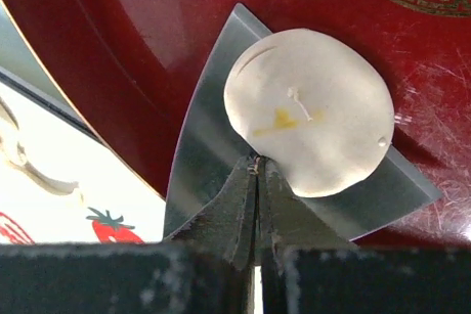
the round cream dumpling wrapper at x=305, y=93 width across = 5.4 cm
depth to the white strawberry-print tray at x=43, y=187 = 27.8 cm
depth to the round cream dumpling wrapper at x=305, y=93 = 13.6 cm
